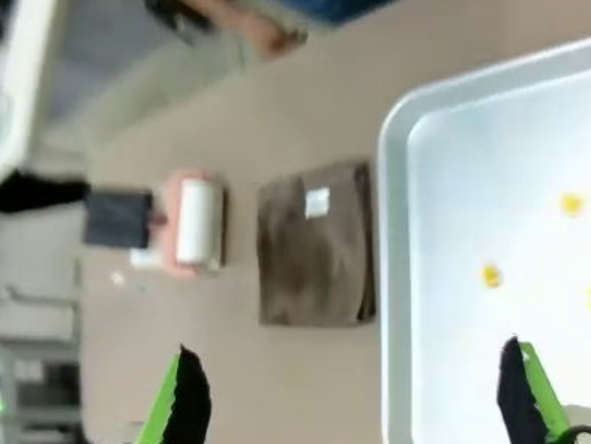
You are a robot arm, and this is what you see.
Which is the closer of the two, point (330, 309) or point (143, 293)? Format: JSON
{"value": "point (330, 309)"}
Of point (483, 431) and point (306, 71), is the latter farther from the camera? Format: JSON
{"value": true}
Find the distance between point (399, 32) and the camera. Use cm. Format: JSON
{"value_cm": 53.0}
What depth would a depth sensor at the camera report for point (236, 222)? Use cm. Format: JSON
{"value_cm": 68.9}
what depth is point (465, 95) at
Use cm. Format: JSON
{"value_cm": 45.5}
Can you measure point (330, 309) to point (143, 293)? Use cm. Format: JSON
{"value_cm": 41.4}
